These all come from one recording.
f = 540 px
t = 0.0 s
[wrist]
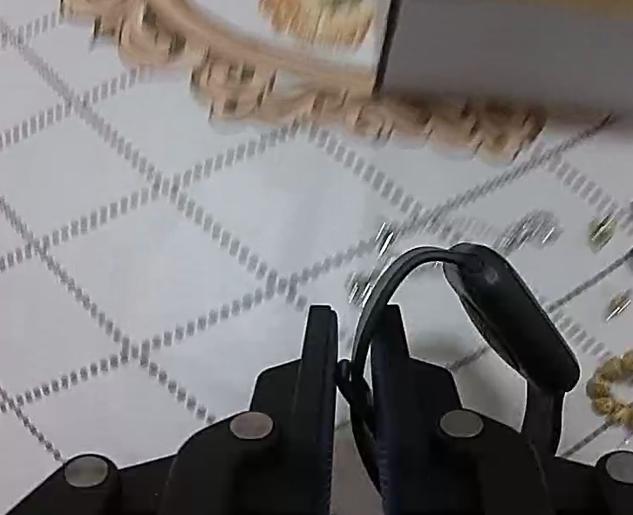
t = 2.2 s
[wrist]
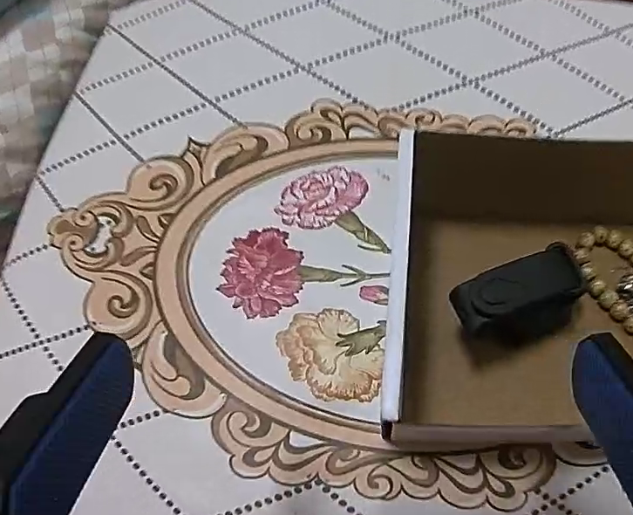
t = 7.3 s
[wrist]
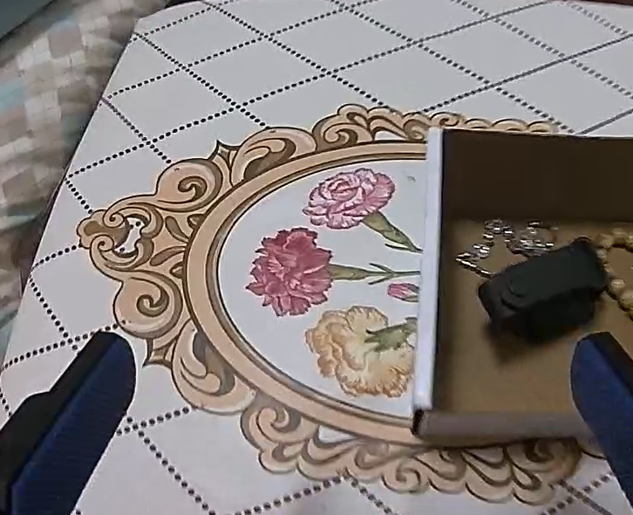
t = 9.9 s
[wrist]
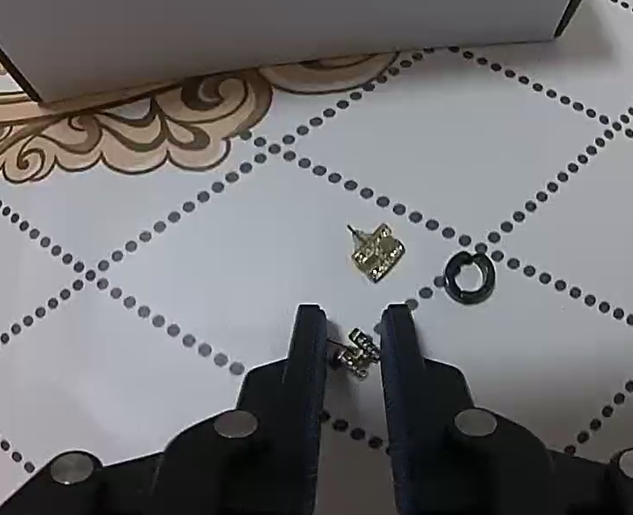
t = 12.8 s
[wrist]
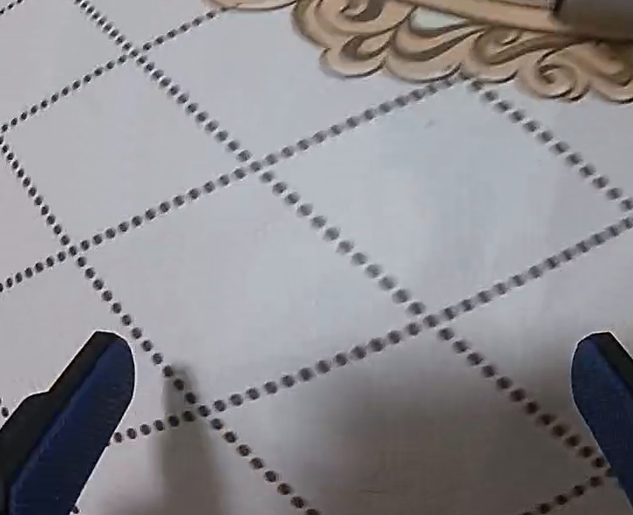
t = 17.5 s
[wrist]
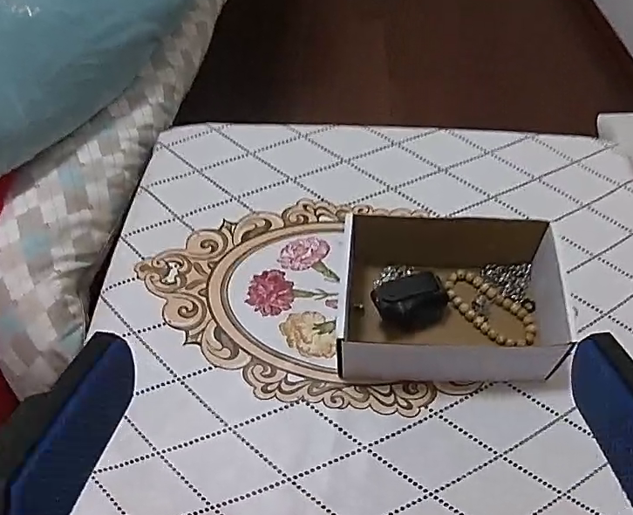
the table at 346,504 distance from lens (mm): 374
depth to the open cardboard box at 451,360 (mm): 392
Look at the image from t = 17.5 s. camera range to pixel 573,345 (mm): 364
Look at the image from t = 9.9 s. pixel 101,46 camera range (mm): 134
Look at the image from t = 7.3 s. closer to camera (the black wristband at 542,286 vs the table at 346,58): black wristband
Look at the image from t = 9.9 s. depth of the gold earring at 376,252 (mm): 139
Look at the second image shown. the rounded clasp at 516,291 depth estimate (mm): 197
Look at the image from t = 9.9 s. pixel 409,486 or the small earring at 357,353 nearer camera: pixel 409,486
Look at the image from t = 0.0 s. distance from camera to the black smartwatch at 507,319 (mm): 120
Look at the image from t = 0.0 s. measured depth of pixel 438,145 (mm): 219
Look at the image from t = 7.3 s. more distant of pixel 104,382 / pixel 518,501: pixel 518,501
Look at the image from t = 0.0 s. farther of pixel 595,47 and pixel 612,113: pixel 612,113
